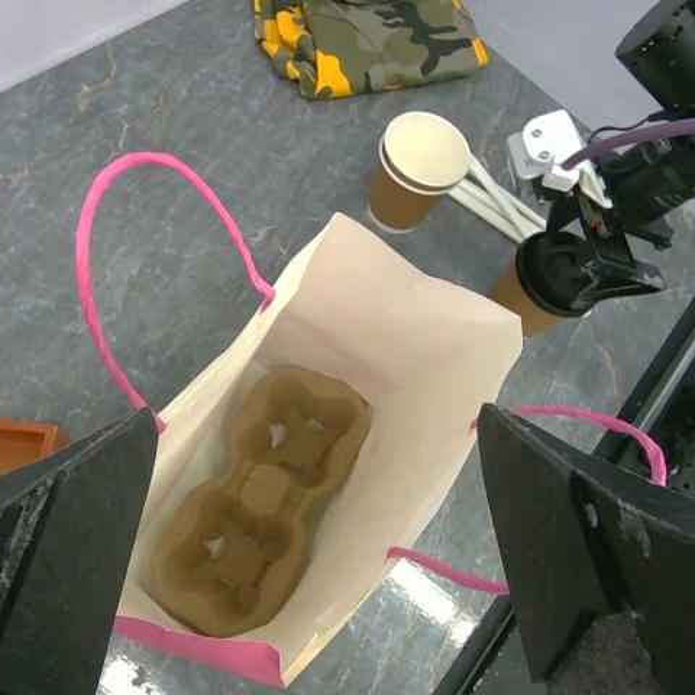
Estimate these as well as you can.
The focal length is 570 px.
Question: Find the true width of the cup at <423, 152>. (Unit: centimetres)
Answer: approx. 7.9 centimeters

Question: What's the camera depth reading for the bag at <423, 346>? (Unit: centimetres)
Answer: approx. 35.6 centimeters

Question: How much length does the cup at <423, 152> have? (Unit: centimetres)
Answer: approx. 12.0 centimeters

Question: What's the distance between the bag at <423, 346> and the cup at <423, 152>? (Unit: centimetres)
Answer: approx. 26.8 centimeters

